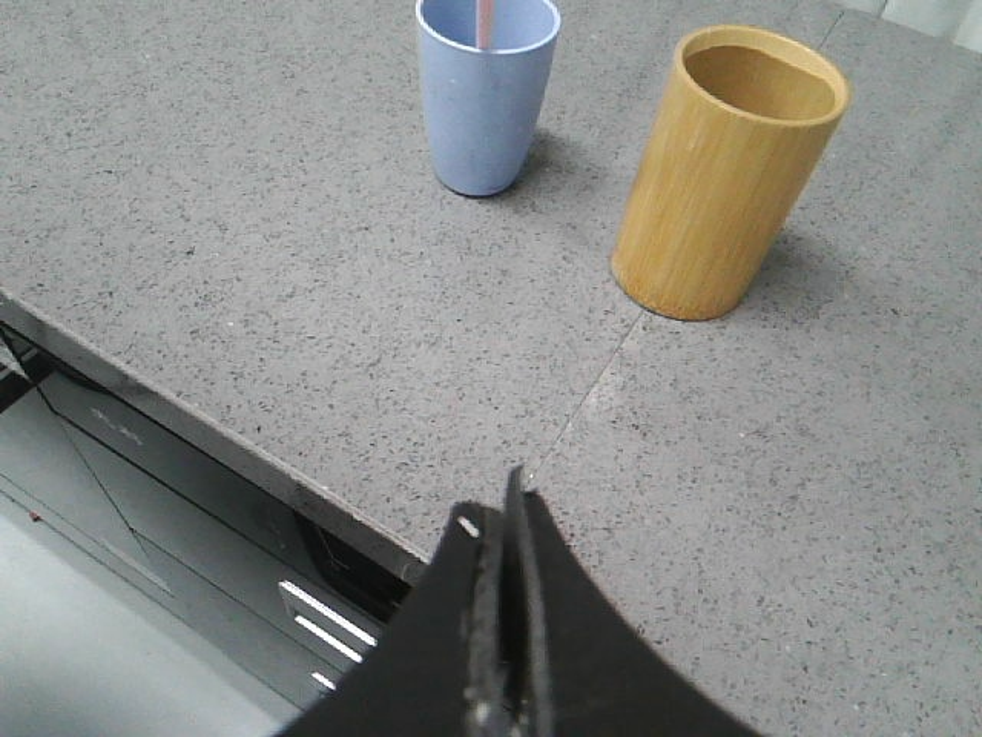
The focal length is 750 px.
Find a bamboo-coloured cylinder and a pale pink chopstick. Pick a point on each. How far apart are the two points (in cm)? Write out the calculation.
Bamboo-coloured cylinder: pixel (697, 198), depth ~ 36.2 cm
Pale pink chopstick: pixel (482, 26), depth ~ 37.0 cm
Gap across the image ~ 13.3 cm
Depth gap = 37.0 - 36.2 = 0.8 cm
Total distance = sqrt(gap across the image**2 + depth gap**2) = sqrt(13.3**2 + 0.8**2) = 13.3 cm
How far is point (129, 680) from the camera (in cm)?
101.6
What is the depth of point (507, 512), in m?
0.109
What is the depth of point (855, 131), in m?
0.559
